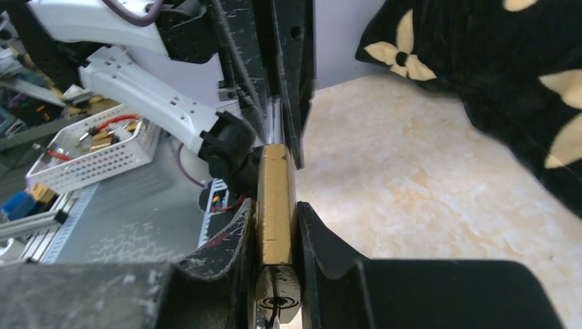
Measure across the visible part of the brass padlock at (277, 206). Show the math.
Real size ≈ 6.5 cm
Opposite edges: (277, 144), (277, 310)
Size in the image = 310 - 144 = 166 px
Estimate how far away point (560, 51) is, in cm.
33.1
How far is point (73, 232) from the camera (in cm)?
64.1
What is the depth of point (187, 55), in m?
0.320
